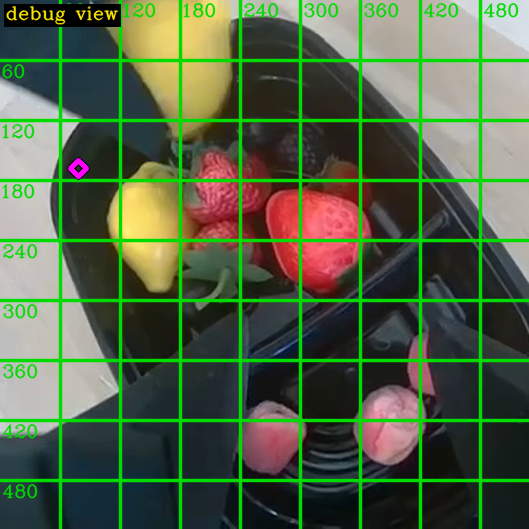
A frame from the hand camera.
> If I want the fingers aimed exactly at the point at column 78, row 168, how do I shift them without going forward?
left: 4.6 in / up: 0.7 in
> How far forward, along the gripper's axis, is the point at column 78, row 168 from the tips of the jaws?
about 5.3 in
